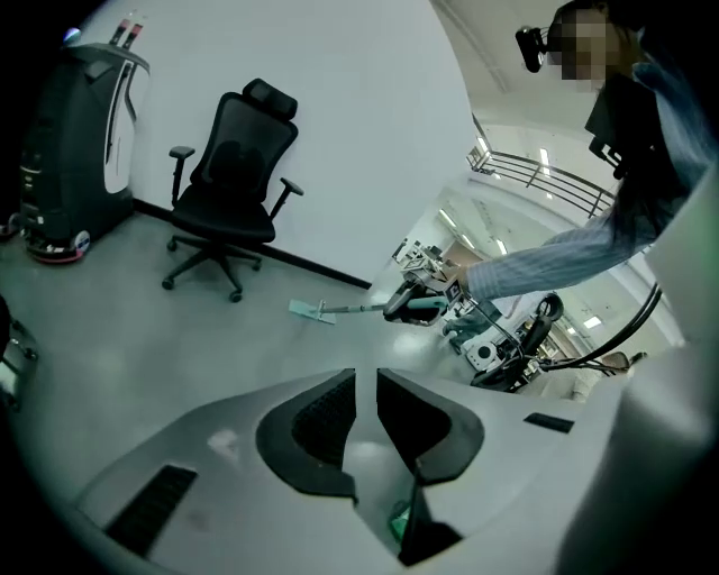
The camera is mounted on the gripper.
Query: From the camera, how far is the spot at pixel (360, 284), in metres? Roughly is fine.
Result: 1.93 metres
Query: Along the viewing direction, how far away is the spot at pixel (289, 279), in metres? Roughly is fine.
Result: 1.33 metres
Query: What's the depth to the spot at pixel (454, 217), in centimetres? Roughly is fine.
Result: 434 centimetres
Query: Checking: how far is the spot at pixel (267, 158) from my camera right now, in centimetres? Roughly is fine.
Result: 84 centimetres
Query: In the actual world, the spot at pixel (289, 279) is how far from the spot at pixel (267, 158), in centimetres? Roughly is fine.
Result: 89 centimetres
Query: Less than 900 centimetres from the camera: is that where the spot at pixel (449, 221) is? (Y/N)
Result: Y
